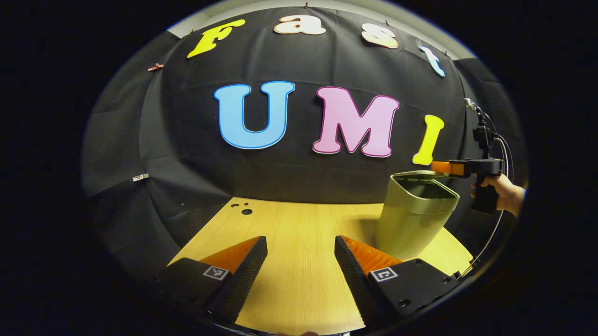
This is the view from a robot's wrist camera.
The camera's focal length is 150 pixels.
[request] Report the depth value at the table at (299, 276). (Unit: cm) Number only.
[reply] 33.8
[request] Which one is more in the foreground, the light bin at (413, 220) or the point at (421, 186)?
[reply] light bin at (413, 220)
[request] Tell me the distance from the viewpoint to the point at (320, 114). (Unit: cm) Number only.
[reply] 51.7
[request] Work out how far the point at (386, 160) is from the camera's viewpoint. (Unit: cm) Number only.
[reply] 59.4
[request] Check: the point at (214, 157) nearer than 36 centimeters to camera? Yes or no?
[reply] No.
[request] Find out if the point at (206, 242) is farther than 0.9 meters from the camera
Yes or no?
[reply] No.
